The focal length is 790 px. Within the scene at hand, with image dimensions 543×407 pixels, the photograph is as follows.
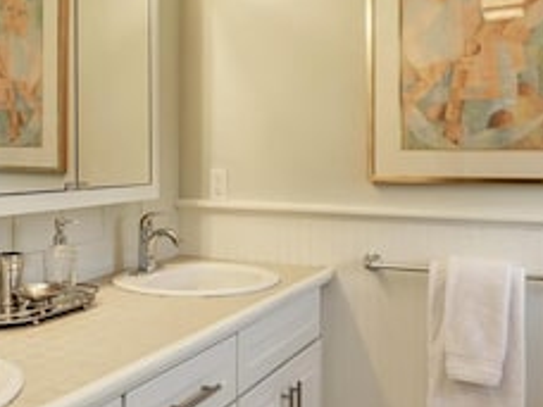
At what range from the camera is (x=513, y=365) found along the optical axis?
2.18 metres

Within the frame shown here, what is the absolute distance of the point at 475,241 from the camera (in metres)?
2.31

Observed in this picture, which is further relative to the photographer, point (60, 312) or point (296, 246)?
point (296, 246)

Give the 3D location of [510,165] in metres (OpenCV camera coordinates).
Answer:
(0.66, -0.10, 2.25)

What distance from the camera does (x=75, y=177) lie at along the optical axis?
2.08 m

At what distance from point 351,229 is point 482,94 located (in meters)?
0.55

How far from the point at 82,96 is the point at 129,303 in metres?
0.59

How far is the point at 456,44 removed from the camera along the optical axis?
2308mm

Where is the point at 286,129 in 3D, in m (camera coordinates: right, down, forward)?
(0.04, -0.23, 2.54)

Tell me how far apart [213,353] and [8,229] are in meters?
0.63

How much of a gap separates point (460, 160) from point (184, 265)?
2.95 ft

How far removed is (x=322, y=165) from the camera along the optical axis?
2.50 metres

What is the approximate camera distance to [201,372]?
160 cm

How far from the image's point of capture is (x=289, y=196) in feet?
8.35

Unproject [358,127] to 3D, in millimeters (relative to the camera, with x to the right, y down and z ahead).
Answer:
(260, -229, 2453)

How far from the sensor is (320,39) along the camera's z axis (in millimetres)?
2493

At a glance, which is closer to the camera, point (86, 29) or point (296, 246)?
point (86, 29)

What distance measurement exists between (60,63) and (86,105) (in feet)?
0.51

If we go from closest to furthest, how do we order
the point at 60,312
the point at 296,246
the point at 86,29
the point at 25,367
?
the point at 25,367, the point at 60,312, the point at 86,29, the point at 296,246

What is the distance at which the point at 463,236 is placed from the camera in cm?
232

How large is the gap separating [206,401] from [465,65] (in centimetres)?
125

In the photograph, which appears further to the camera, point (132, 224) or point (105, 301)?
point (132, 224)

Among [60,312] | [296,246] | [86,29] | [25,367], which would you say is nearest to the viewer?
[25,367]
